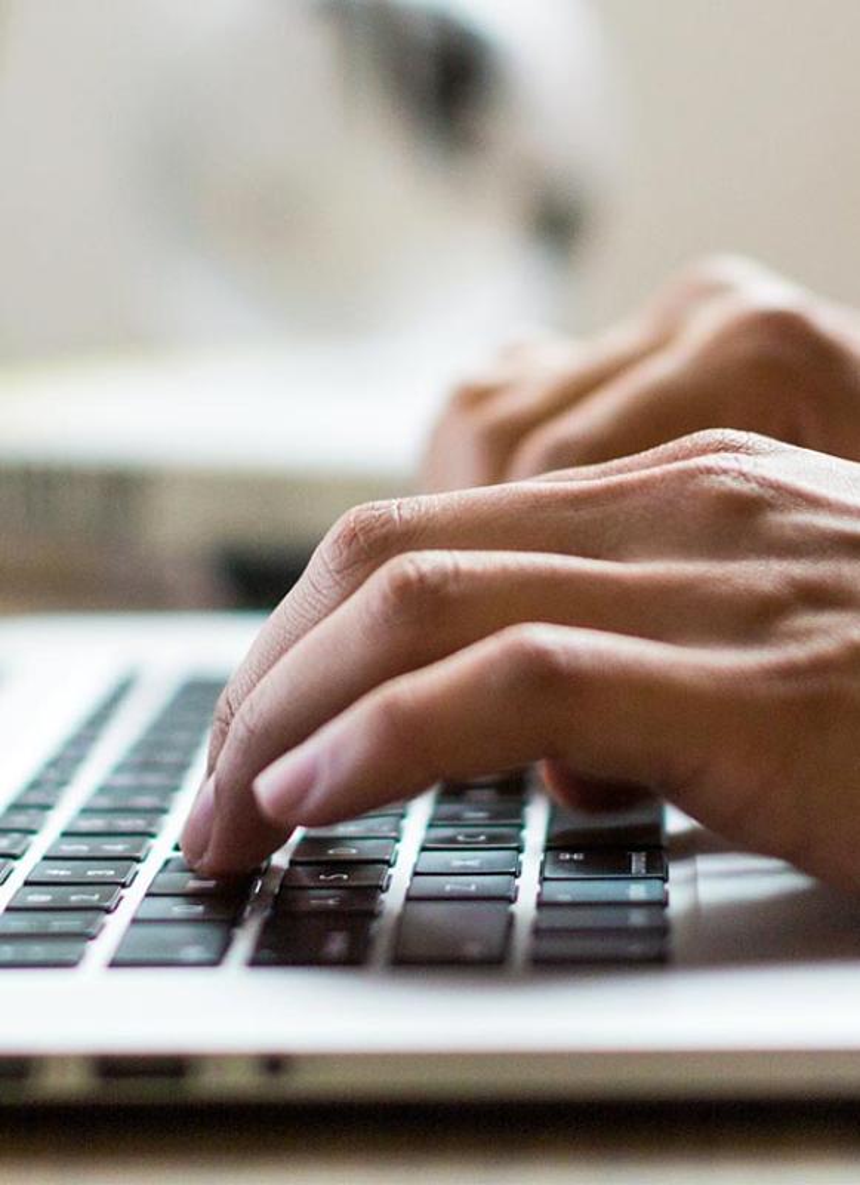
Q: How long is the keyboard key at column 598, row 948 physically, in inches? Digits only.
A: 0.6
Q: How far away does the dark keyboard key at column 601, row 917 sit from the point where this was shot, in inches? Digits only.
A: 12.1
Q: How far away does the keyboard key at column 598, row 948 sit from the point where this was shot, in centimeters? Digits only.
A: 29.9
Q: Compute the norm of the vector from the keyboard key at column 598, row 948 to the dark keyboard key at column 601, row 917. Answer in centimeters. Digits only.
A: 1.0
